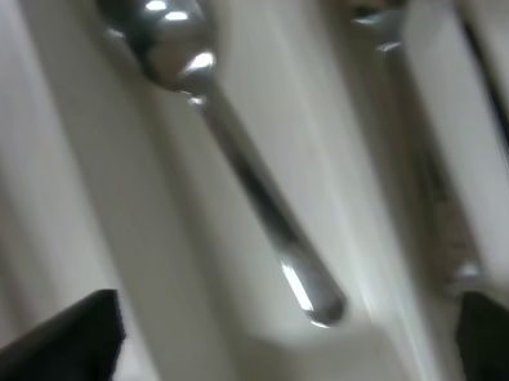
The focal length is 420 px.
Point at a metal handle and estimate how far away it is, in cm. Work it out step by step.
Location: (316, 288)
Edge pixels: (199, 97), (335, 323)
Span in the image = √((335 - 199)² + (323 - 97)²) = 264 px
Physical span ≈ 12.6 cm
Depth = focal length × physical span / span in the image = 420 × 12.6 / 264 = 20.0 cm
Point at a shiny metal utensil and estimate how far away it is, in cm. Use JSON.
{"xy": [147, 4], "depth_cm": 18.9}
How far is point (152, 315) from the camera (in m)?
0.171
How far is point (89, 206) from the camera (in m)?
0.160
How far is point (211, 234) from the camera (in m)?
0.202
